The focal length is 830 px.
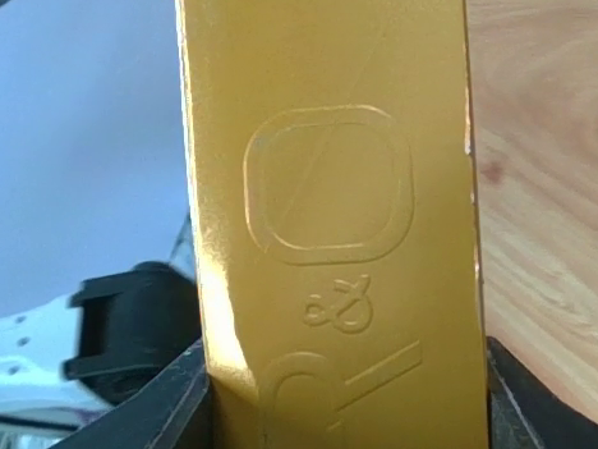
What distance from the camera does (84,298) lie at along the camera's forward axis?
1.688 ft

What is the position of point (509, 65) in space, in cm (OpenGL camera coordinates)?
(11.9, 8.9, -46.3)

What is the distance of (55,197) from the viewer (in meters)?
0.816

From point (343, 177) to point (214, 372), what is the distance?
0.107 feet

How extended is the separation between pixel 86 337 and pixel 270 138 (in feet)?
1.351

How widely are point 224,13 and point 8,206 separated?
0.740m

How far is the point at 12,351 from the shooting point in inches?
20.09

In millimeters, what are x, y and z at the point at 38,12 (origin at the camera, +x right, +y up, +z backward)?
(-224, 183, -733)

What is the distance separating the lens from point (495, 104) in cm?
46.6

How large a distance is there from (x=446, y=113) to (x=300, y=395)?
44 mm

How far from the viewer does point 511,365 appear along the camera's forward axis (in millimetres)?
121

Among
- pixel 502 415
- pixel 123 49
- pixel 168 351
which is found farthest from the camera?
pixel 123 49

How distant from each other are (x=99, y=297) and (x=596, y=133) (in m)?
0.304

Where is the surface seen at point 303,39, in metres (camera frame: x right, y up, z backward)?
(0.001, 0.025, -0.115)

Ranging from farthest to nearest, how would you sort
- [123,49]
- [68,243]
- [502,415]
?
[68,243]
[123,49]
[502,415]

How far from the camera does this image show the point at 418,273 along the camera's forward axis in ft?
0.366

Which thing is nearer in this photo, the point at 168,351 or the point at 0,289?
the point at 168,351

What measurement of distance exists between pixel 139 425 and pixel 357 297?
33 mm

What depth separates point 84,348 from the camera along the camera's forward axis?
1.627 feet

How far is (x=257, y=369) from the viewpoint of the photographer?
0.376 ft

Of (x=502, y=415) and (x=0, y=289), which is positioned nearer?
(x=502, y=415)

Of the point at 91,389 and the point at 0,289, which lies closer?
the point at 91,389

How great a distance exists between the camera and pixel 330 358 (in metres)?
0.113
